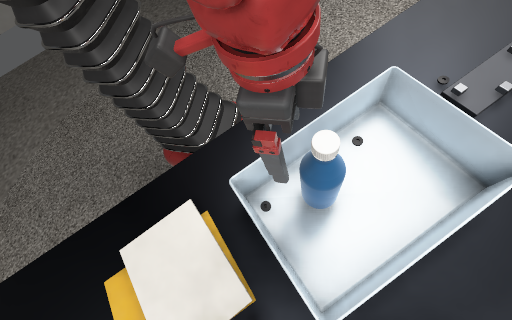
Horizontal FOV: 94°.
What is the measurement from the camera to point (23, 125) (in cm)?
209.4

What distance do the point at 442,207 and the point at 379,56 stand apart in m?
0.383

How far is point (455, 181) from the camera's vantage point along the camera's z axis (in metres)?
0.442

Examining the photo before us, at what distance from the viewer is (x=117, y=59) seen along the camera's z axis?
0.808 metres

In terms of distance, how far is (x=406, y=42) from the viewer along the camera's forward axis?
23.44 inches

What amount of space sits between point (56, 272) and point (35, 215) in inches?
62.48

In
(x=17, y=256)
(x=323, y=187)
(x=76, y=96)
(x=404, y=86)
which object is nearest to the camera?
(x=323, y=187)

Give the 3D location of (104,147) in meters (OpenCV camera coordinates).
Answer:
(-1.144, -0.094, 1.798)

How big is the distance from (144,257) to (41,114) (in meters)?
2.401

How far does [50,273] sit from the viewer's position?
53.6 cm

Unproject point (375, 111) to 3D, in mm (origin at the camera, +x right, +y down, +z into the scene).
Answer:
(267, -108, 532)

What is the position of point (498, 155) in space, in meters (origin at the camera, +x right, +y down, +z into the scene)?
(0.381, -0.007, 0.374)

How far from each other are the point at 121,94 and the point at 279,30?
964 mm

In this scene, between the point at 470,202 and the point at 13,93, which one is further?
the point at 13,93

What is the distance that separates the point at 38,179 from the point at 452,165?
243.2 centimetres

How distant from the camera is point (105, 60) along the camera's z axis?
76.5 centimetres

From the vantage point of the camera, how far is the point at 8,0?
1.940 feet

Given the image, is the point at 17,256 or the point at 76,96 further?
the point at 76,96

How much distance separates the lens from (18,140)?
202.7cm

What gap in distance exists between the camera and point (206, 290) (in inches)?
17.40

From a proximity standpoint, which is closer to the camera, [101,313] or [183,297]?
[183,297]

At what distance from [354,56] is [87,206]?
71.37 inches

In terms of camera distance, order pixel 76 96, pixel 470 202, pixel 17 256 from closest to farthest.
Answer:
pixel 470 202
pixel 17 256
pixel 76 96
